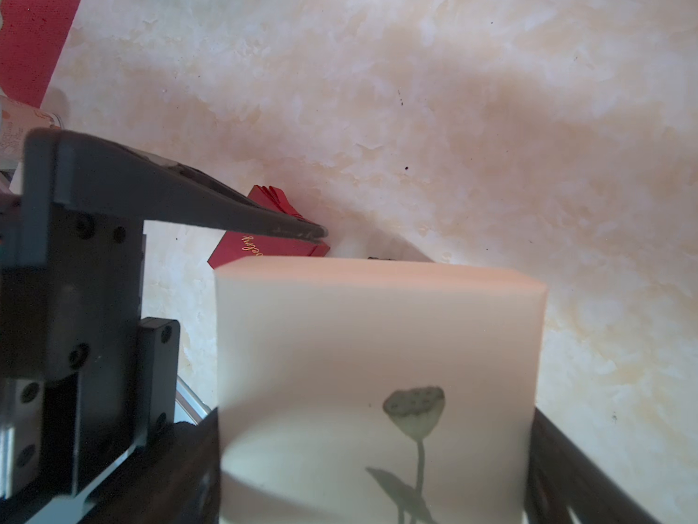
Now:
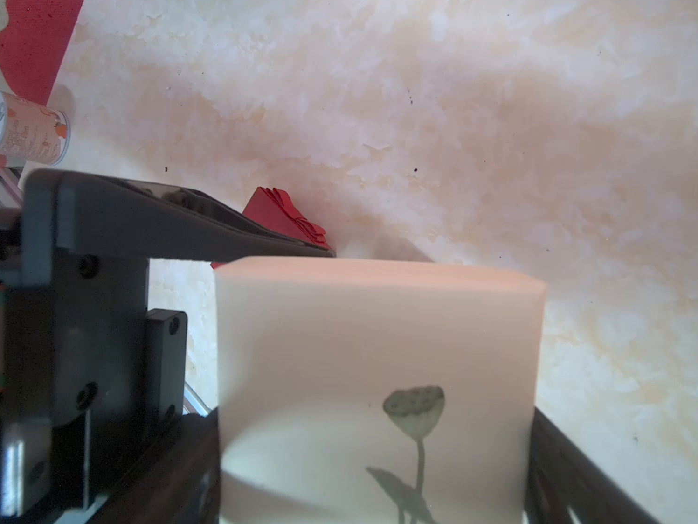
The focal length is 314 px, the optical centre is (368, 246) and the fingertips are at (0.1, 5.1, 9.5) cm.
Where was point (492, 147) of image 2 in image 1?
[478, 145]
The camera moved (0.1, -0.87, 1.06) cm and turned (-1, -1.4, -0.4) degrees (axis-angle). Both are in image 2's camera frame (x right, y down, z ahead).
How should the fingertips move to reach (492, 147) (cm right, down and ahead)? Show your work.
Same point in image 1: (478, 145)
Lens distortion: small
With the camera's turn undone = (478, 145) rotated by (1, 1.4, 0.4) degrees = (488, 139)
Parallax in y = 139 - 147 = -8 px, too small to triangulate
Depth ≈ 24.1 cm
Right of the camera ≈ 9.5 cm
Down from the camera ≈ -7.1 cm
From the fingertips = (right, down, depth) - fingertips = (9.5, -7.1, 24.1) - (0.1, 5.1, 9.5) = (9.4, -12.2, 14.6) cm
Between the fingers? no
